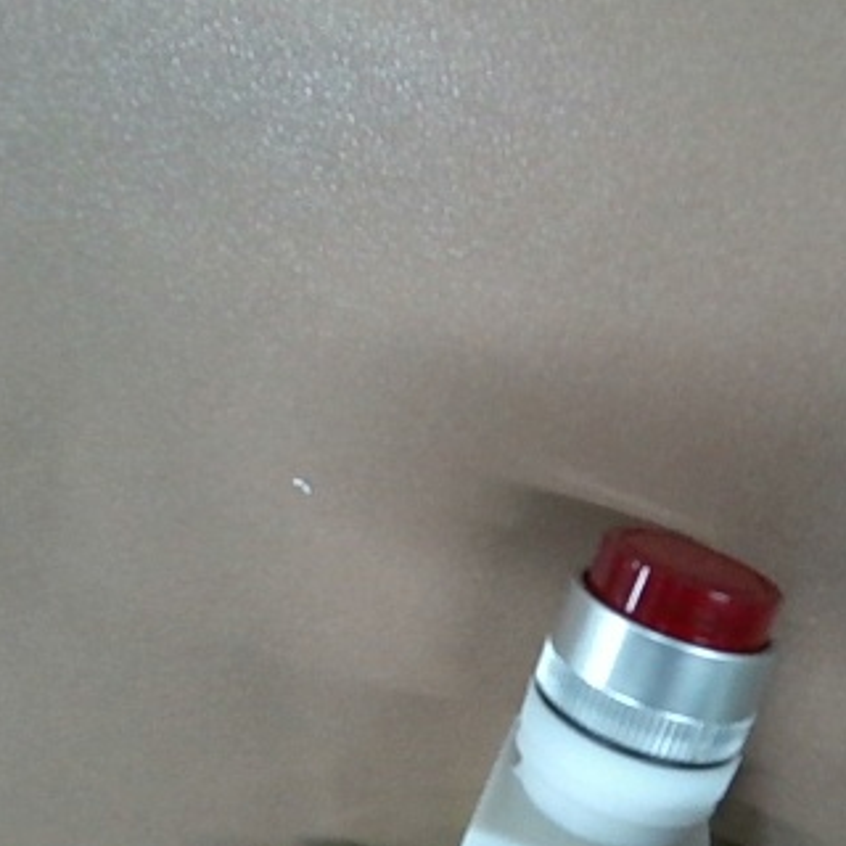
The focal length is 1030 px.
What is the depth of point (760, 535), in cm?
14.2
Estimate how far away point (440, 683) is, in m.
0.15
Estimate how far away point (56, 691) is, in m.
0.16
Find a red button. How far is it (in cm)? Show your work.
Position in the image: (691, 593)
Edge pixels: (597, 551), (768, 628)
Size in the image = √((768 - 597)² + (628 - 551)²) = 188 px
Physical size ≈ 2.3 cm
Depth = focal length × physical size / size in the image = 1030 × 2.3 / 188 = 12.6 cm
